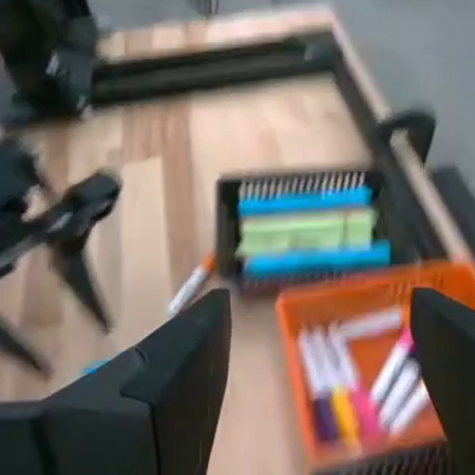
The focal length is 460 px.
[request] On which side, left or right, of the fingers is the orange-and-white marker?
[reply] left
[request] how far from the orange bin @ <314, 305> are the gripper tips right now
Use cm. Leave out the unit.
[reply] 23.8
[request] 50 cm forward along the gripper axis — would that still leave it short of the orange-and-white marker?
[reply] nope
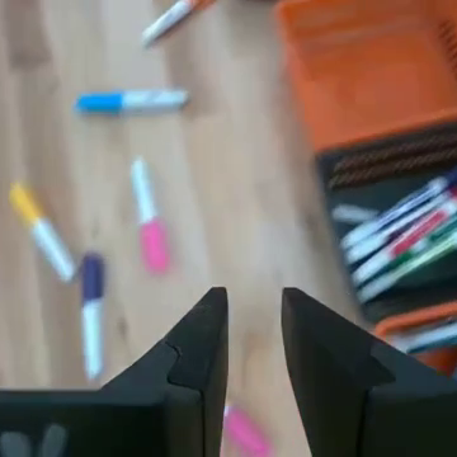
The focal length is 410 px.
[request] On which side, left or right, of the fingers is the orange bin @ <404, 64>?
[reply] right
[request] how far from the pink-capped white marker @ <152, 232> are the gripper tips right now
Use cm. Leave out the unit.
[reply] 20.5
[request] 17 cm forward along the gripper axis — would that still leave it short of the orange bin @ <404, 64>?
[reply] yep
